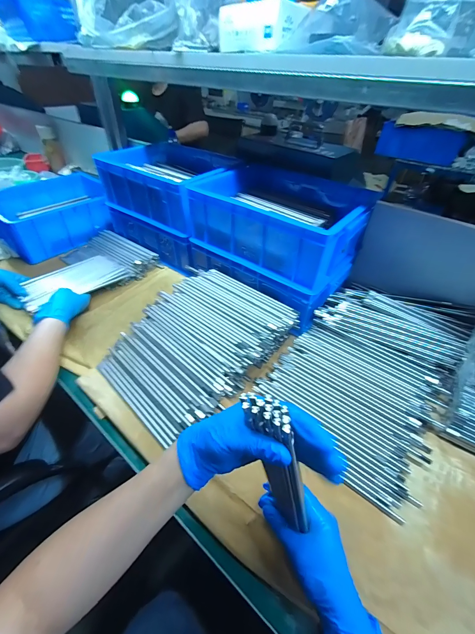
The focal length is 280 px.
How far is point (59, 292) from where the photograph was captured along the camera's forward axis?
579 mm

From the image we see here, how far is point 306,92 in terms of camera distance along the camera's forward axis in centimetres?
45.6

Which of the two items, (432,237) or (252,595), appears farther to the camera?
(432,237)

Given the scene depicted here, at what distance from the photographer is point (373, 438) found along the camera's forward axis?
440 mm

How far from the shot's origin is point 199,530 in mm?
349

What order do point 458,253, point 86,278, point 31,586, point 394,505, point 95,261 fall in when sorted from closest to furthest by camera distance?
point 31,586 < point 394,505 < point 458,253 < point 86,278 < point 95,261

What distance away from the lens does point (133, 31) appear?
26.82 inches

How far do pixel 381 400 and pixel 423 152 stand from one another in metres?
2.009

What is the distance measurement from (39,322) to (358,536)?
62.0cm

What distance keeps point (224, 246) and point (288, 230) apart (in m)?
0.166

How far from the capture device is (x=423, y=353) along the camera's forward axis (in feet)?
1.789

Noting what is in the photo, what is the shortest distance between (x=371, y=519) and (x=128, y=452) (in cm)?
35.1

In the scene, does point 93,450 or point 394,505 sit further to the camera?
point 93,450

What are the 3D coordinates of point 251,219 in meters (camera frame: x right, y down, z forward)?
(0.027, -0.186, 0.532)

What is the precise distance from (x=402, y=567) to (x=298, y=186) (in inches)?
28.07

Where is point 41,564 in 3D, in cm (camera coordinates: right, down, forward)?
(-18.6, 23.5, 26.3)

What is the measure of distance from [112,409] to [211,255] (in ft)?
1.252

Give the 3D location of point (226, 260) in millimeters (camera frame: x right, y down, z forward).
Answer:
(-26, -128, 634)

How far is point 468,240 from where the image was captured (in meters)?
0.591

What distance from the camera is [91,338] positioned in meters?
0.578

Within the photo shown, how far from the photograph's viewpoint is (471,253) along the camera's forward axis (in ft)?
1.937

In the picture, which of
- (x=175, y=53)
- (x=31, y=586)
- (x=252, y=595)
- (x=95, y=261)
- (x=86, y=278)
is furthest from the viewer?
(x=95, y=261)
